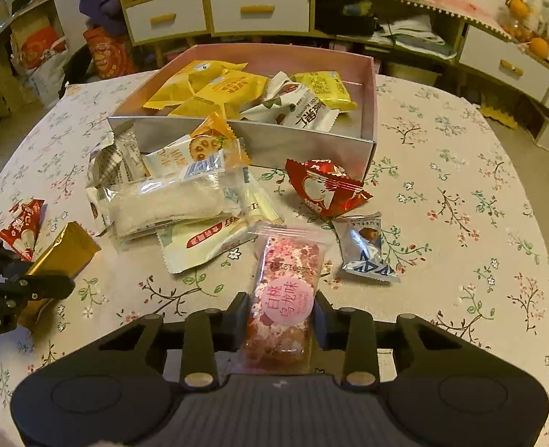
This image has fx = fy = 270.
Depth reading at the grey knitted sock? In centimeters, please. There isn't a grey knitted sock in this view.
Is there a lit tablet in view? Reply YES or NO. NO
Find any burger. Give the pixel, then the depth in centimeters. The camera can't see the burger from here.
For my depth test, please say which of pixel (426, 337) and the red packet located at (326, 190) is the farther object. the red packet located at (326, 190)
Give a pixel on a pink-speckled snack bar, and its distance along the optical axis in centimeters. (281, 302), 12.7 centimeters
